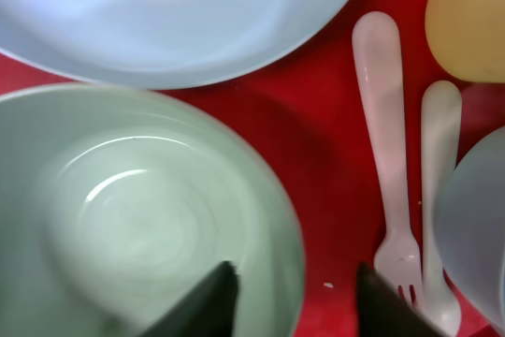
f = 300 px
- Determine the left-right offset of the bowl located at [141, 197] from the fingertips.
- Left 6.6 cm
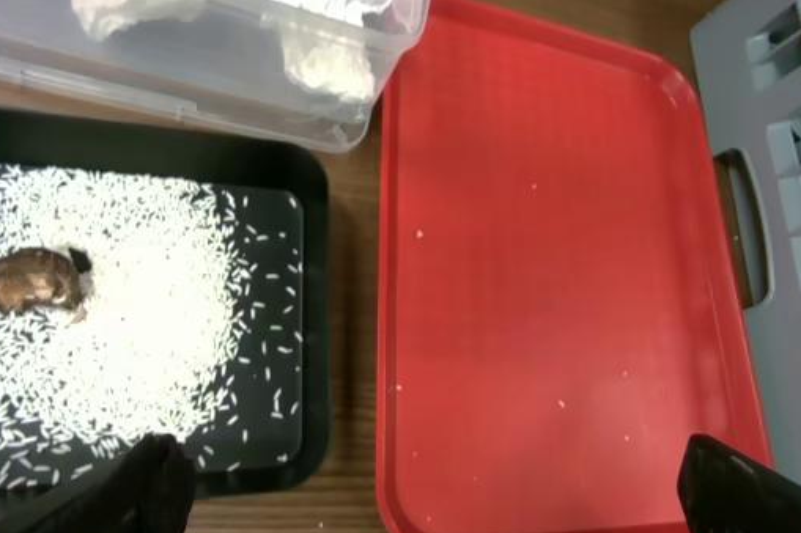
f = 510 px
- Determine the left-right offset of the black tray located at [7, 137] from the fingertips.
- Left 22.1 cm
